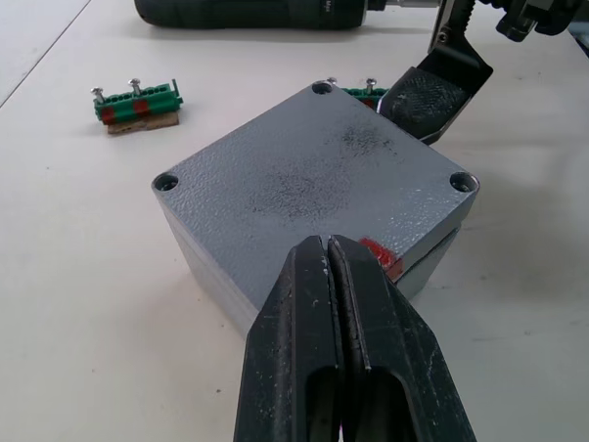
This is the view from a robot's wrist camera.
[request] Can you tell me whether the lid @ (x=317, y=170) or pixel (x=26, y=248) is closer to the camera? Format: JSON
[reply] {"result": "lid @ (x=317, y=170)"}
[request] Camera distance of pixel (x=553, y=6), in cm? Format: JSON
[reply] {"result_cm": 13.1}
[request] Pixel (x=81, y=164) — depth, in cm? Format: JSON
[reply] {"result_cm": 20.5}
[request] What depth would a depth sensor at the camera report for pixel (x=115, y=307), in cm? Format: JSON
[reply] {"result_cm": 15.5}
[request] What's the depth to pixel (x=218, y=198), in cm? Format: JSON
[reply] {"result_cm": 12.0}
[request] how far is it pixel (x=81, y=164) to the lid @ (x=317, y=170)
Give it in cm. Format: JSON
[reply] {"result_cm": 14.7}
